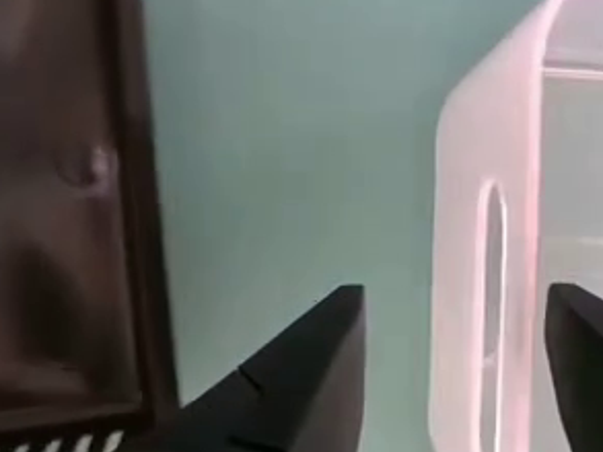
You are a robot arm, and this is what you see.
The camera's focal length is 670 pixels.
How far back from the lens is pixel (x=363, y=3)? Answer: ~171 mm
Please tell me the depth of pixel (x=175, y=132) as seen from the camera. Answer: ~170 mm
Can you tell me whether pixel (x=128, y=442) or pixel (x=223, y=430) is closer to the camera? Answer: pixel (x=223, y=430)
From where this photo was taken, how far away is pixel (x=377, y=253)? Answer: ~175 mm
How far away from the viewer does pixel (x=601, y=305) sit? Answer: ~90 mm
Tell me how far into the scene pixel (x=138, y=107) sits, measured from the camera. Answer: ~168 mm
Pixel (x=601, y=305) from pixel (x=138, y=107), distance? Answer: ~119 mm
